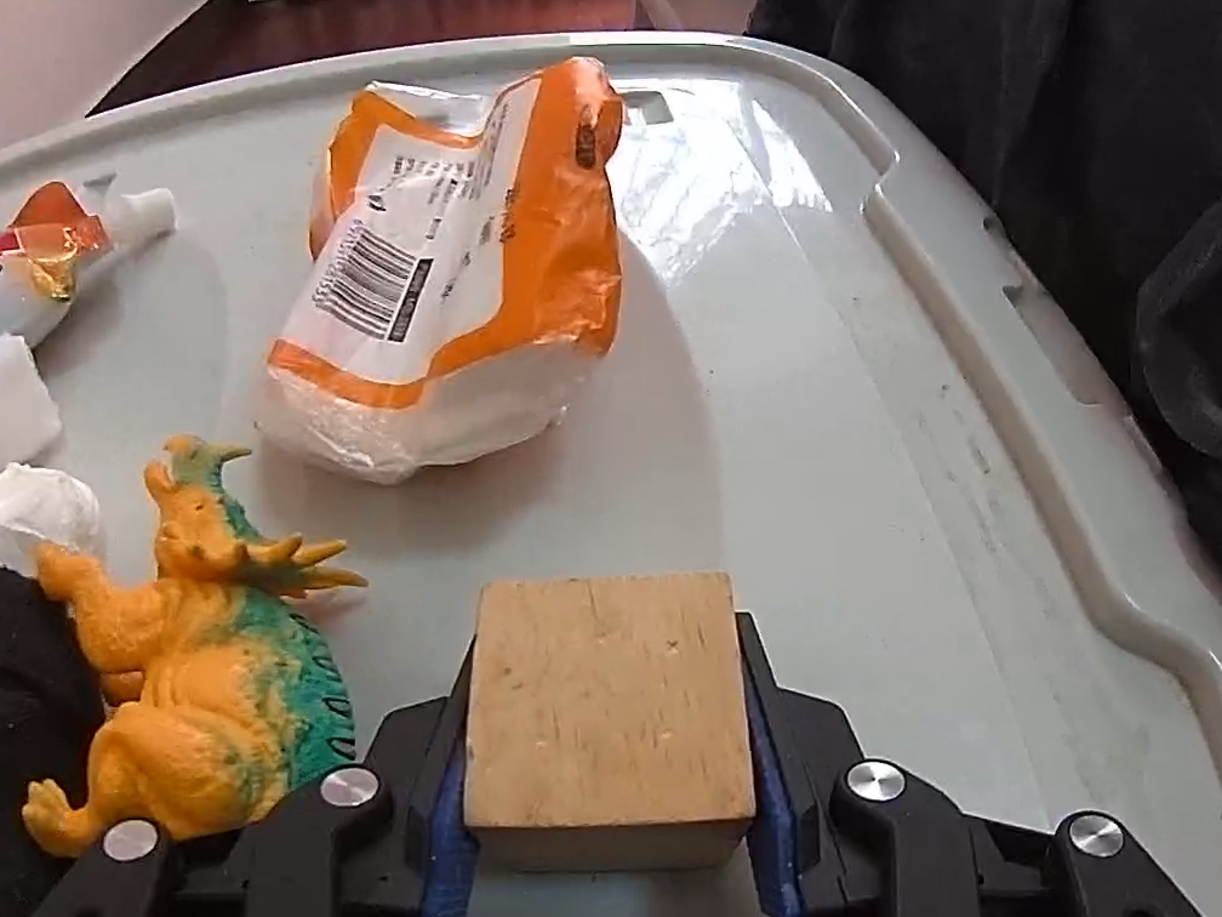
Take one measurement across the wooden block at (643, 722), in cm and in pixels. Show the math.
Physical span ≈ 3.5 cm
Edges: (465, 731), (747, 718)
Apparent span = √((747 - 465)² + (731 - 718)²) = 282 px
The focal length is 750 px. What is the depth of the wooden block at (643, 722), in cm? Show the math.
Depth = focal length × physical span / apparent span = 750 × 3.5 / 282 = 9.3 cm
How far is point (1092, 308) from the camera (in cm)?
18.4
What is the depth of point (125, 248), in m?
0.20
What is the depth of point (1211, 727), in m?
0.11
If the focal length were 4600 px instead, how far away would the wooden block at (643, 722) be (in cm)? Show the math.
Depth = focal length × physical span / apparent span = 4600 × 3.5 / 282 = 57.1 cm
